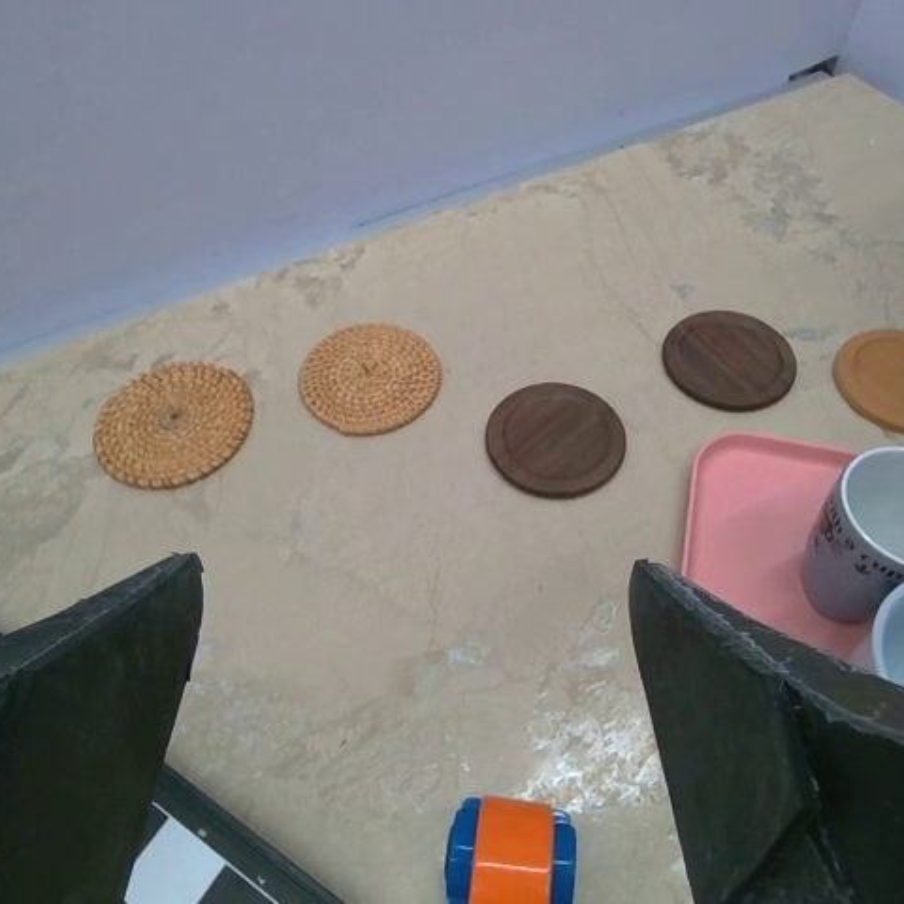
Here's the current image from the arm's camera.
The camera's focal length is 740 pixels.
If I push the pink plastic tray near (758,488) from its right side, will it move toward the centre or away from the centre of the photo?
toward the centre

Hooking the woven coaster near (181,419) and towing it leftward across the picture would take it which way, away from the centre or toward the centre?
away from the centre

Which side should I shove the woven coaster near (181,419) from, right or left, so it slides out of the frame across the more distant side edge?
left

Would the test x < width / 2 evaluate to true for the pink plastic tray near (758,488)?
no

